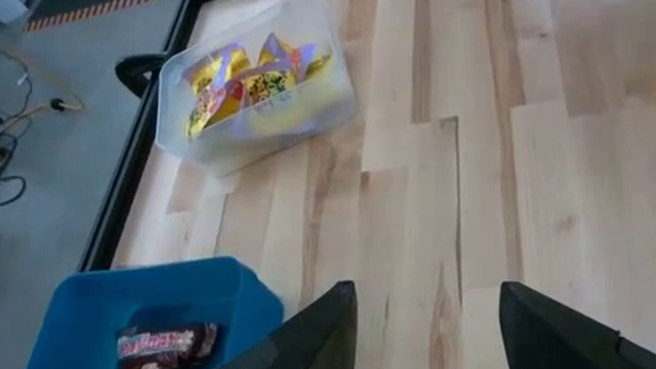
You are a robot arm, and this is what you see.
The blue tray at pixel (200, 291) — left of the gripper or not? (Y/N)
Y
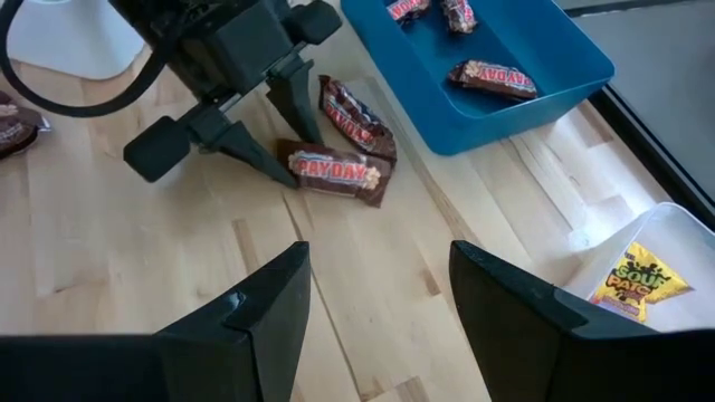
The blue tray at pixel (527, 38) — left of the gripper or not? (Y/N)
N
